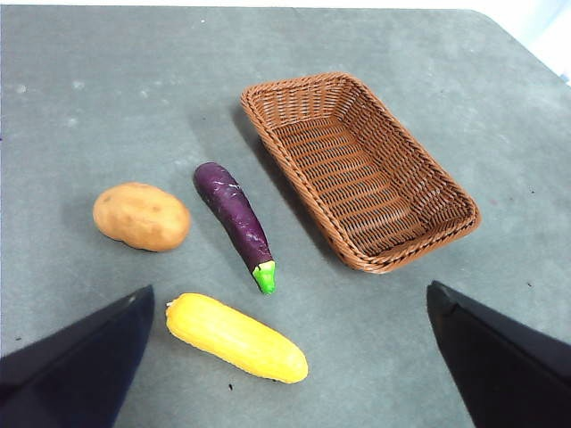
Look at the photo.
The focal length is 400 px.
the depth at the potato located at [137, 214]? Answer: It's roughly 38.0 centimetres from the lens.
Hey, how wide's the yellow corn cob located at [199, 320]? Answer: 4.0 centimetres, roughly.
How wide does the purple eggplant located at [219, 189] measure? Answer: About 3.5 centimetres.
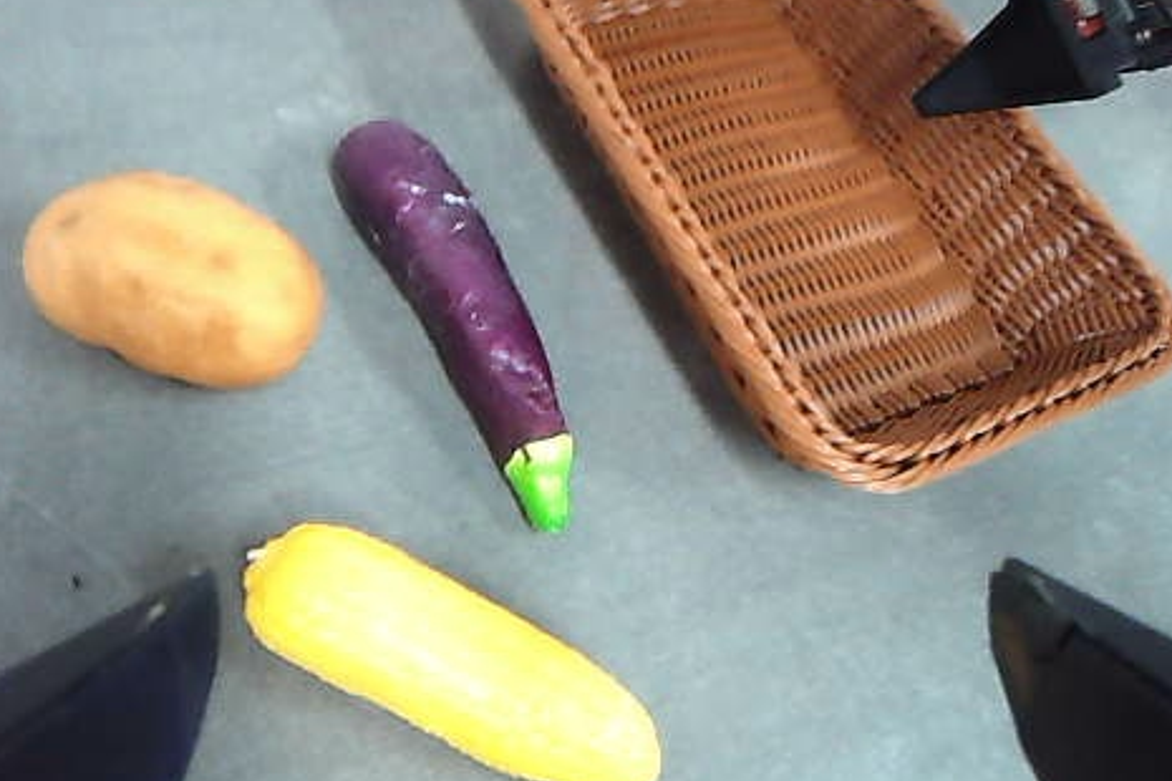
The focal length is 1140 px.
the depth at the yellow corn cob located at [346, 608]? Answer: It's roughly 32.3 centimetres from the lens.
